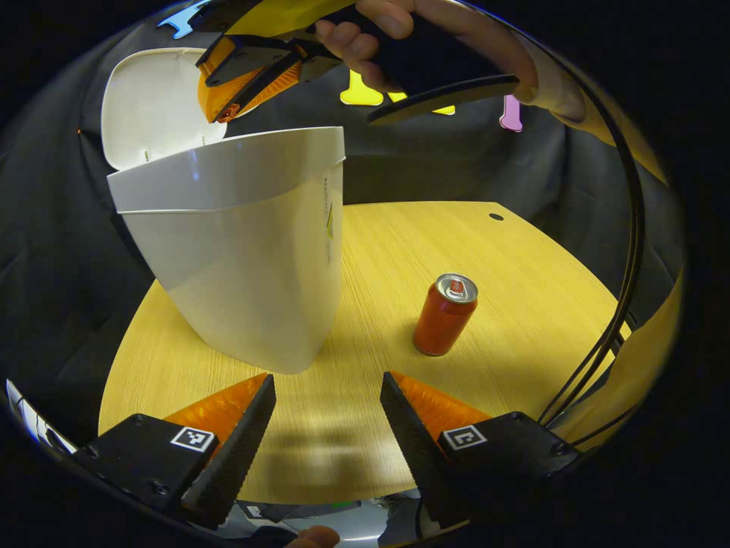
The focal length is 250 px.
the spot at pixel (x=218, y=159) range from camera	10cm.
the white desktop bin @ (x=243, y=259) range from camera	14cm.
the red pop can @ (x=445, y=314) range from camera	25cm.
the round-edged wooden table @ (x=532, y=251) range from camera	55cm.
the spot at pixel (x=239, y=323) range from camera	19cm.
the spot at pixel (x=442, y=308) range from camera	25cm.
